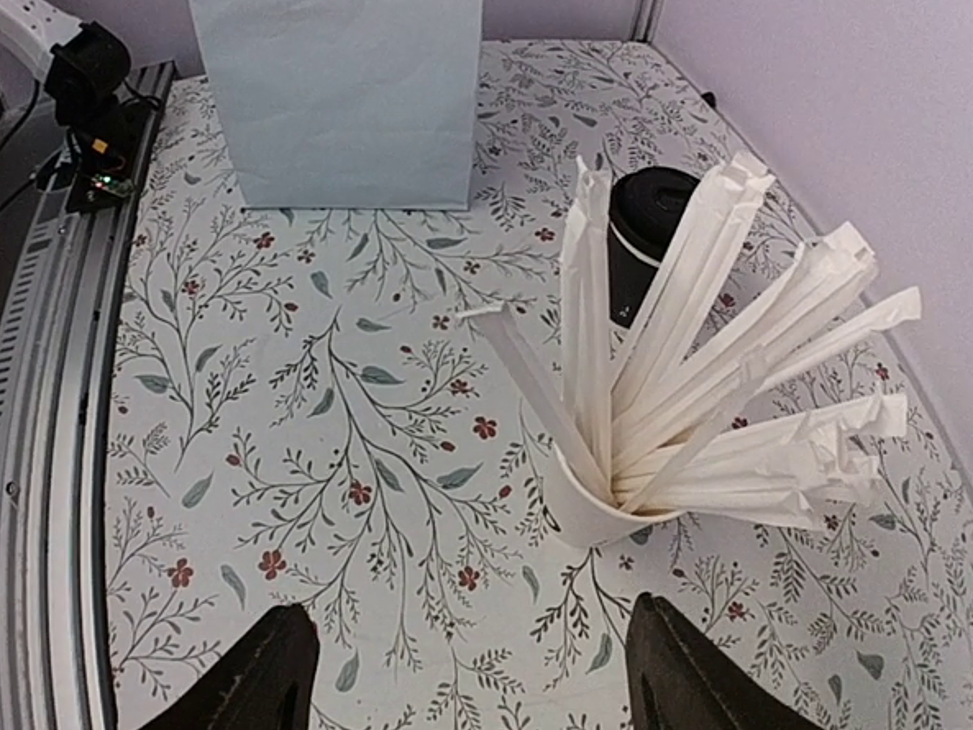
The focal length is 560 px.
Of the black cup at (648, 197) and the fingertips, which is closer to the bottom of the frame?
the fingertips
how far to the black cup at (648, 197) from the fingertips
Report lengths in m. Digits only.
0.322
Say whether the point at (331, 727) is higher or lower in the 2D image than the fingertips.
lower
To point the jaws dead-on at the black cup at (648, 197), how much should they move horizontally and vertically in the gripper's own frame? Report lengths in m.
right: 0.125, up: 0.028
